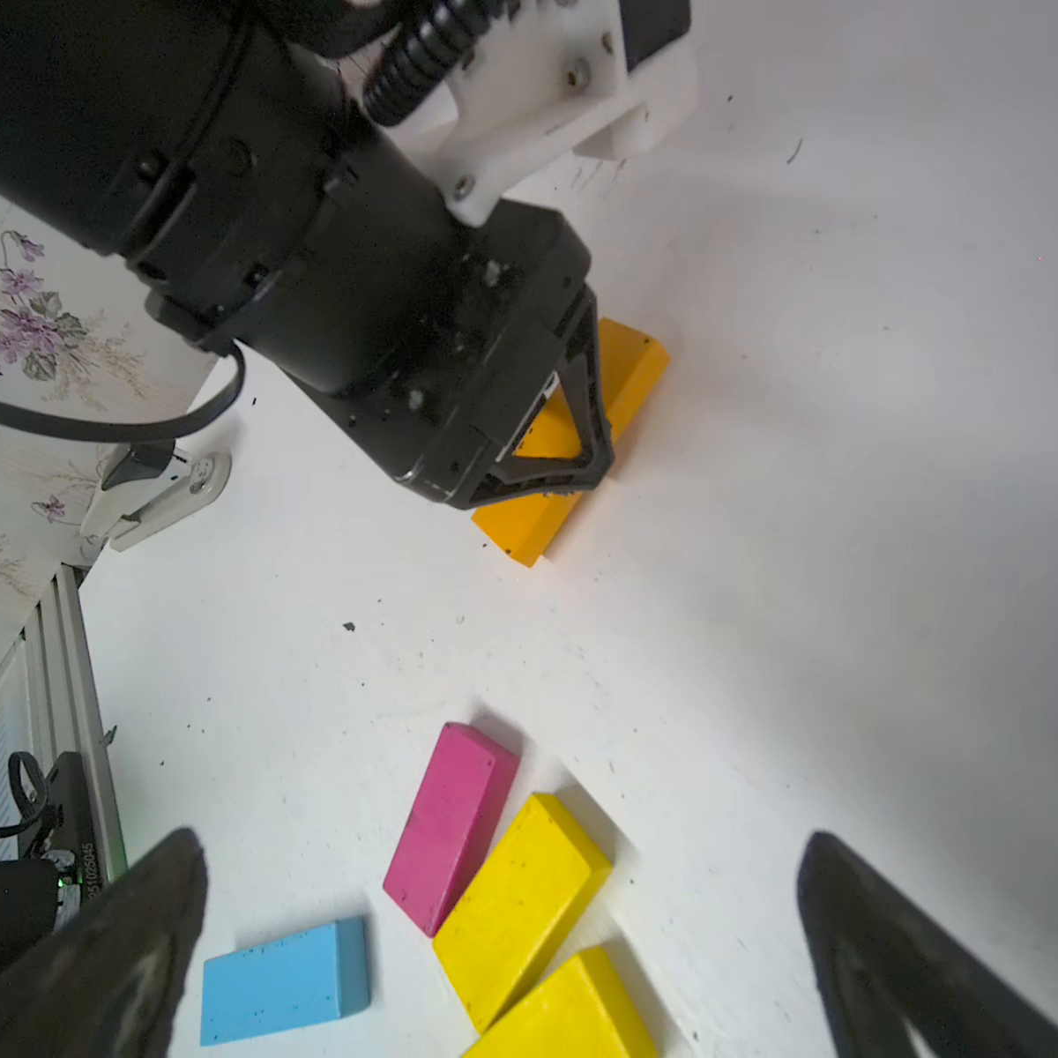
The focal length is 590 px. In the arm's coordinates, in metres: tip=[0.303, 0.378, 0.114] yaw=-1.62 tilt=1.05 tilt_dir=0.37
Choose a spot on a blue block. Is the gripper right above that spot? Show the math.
Blue block: pixel (292, 982)
Going straight down, the gripper lands at: (698, 852)
Error right in the picture ≈ -0.159 m
Error up in the picture ≈ -0.046 m
Picture right, in the arm's axes = (cos(yaw), sin(yaw)) = (cos(-1.62), sin(-1.62)) = (-0.049, -0.999)
Picture up, in the arm's axes = (-sin(yaw), cos(yaw)) = (0.999, -0.049)
Move = error right × picture right + error up × picture up = -0.159 × (-0.049, -0.999) + (-0.046) × (0.999, -0.049) = (-0.038, 0.161) m
Goal = tip + move = (0.303, 0.378) + (-0.038, 0.161) = (0.265, 0.539) m
Length of the move = √((-0.038)² + 0.161²) = 0.165 m
Lined up (within 0.02 m)? 0.165 ≥ 0.02, so no
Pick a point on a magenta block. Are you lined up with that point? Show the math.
Magenta block: pixel (468, 777)
Going straight down, the gripper lands at: (698, 852)
Error right in the picture ≈ -0.074 m
Error up in the picture ≈ 0.020 m
Picture right, in the arm's axes = (cos(yaw), sin(yaw)) = (cos(-1.62), sin(-1.62)) = (-0.049, -0.999)
Picture up, in the arm's axes = (-sin(yaw), cos(yaw)) = (0.999, -0.049)
Move = error right × picture right + error up × picture up = -0.074 × (-0.049, -0.999) + 0.020 × (0.999, -0.049) = (0.024, 0.073) m
Goal = tip + move = (0.303, 0.378) + (0.024, 0.073) = (0.327, 0.451) m
Length of the move = √(0.024² + 0.073²) = 0.077 m
Lined up (within 0.02 m)? 0.077 ≥ 0.02, so no
